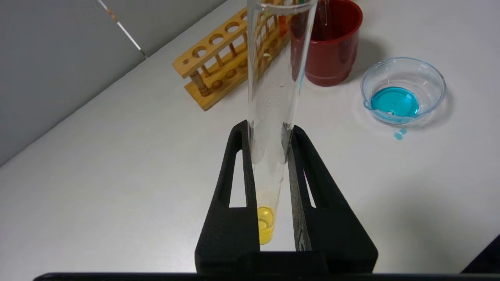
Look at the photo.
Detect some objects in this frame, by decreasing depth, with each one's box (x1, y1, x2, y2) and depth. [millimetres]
1. wooden test tube rack: [173, 8, 289, 110], 438 mm
2. clear glass bowl: [361, 57, 446, 125], 337 mm
3. dark red cup: [305, 0, 362, 87], 306 mm

